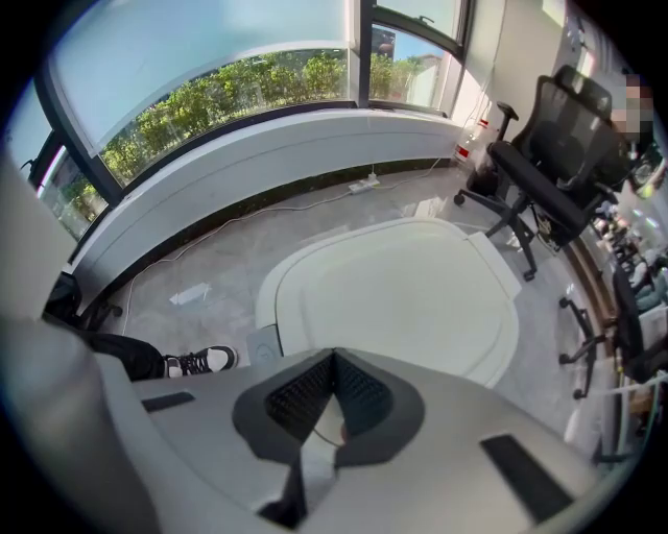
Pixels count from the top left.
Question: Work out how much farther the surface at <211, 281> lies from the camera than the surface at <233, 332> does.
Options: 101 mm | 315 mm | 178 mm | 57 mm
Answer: 101 mm

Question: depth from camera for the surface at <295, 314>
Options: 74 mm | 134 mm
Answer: 134 mm

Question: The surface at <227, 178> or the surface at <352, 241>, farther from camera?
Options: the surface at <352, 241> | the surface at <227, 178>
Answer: the surface at <227, 178>

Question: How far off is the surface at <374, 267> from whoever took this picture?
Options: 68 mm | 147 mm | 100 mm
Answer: 147 mm

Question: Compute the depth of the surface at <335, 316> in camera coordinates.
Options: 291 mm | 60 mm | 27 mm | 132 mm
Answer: 132 mm

